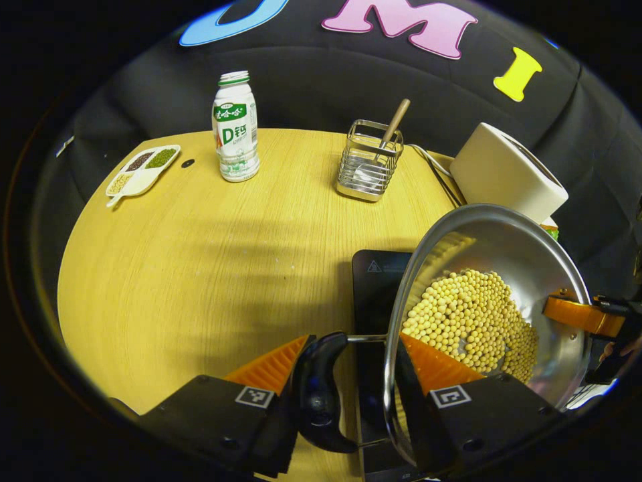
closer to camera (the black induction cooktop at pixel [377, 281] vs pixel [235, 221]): The black induction cooktop at pixel [377, 281].
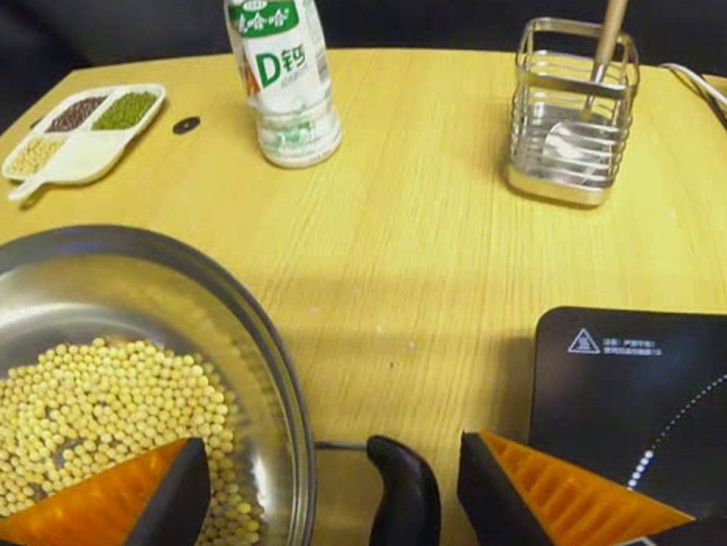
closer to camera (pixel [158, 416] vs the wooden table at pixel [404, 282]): Pixel [158, 416].
